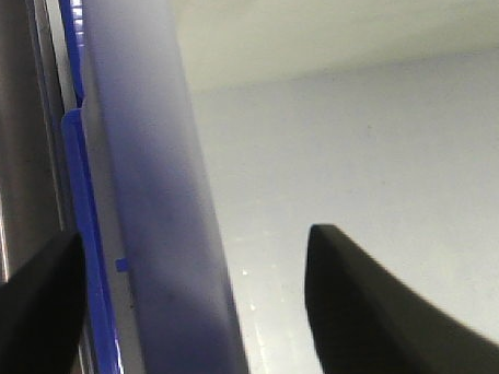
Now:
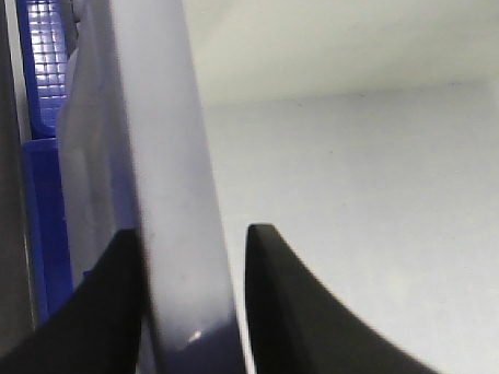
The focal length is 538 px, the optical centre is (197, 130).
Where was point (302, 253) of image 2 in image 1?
[393, 249]
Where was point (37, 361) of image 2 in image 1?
on the gripper
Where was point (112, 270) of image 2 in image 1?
on the gripper
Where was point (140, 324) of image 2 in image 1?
on the gripper
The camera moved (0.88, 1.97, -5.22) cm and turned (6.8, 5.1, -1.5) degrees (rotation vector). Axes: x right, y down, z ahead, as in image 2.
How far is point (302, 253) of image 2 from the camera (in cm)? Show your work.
In image 1: (393, 249)
Lens distortion: small
Corrected for the turn = (393, 249) rotated by (-6.8, -5.1, 1.5) degrees = (342, 318)
Shift in y = 318 - 253 = 65 px
Pixels from centre = 318 - 130 = 188 px
Depth = (focal length * move down - pixels from centre * move ahead) / shift = (538 * 1.97 - 188 * (-5.22)) / 65 = (1059.86 - (-981.36)) / 65 = 2041.22 / 65 = 31.4 cm
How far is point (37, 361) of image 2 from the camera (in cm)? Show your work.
In image 1: it moves with the camera, so can't triangulate
Depth by eye: about 7.0 cm
